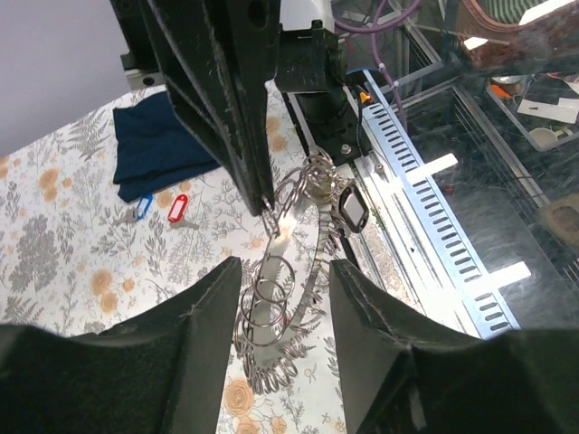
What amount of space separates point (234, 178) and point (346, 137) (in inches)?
14.24

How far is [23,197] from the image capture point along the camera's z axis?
0.674m

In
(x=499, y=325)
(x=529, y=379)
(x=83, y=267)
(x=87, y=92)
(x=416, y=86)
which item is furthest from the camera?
(x=87, y=92)

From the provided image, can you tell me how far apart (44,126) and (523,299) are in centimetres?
91.6

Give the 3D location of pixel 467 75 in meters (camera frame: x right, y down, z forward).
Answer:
(0.245, -0.205, 0.487)

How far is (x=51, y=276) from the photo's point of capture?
1.885ft

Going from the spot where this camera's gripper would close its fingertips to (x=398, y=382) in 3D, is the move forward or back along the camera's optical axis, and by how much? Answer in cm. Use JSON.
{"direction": "back", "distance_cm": 9.0}

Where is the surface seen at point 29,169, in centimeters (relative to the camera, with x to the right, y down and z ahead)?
(-52.8, -10.5, 70.0)

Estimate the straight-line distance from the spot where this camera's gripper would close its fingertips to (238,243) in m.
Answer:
0.353

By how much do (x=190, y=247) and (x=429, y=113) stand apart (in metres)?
0.388

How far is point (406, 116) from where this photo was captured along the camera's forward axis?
1.618 ft

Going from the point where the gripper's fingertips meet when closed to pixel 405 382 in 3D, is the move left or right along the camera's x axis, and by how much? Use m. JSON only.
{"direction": "right", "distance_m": 0.022}

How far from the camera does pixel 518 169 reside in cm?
41.8

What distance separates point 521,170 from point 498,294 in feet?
0.507

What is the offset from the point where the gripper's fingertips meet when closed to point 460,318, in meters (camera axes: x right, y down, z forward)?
(0.187, 0.087, 0.229)

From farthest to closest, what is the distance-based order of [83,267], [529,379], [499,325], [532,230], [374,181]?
[83,267]
[374,181]
[532,230]
[499,325]
[529,379]

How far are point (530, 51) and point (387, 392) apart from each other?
573 millimetres

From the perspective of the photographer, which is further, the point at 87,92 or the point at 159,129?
the point at 87,92

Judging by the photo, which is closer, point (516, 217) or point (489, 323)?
point (489, 323)

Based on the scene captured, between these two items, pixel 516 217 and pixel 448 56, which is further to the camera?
pixel 448 56

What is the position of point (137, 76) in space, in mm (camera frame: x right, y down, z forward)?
(-78, -74, 177)

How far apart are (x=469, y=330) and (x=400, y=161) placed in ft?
0.735

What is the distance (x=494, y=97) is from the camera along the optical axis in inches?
18.20

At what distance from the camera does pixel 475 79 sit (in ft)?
1.579

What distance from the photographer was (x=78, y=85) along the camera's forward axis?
702 millimetres

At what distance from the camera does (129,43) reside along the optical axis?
0.167 metres

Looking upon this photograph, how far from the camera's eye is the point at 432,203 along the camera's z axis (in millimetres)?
435
